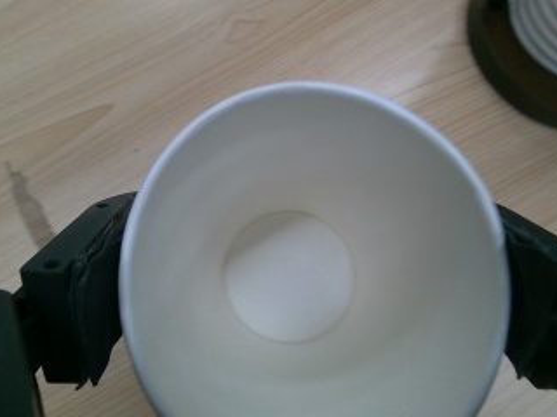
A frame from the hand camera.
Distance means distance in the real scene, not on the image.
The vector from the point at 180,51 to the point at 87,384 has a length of 15.3 centimeters.
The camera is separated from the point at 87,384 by 14.5 centimeters.
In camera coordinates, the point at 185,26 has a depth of 18.2 centimeters.
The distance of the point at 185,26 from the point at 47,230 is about 11.5 centimeters.
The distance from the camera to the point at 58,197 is 15.8 centimeters.
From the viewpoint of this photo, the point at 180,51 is 17.9 centimeters away.
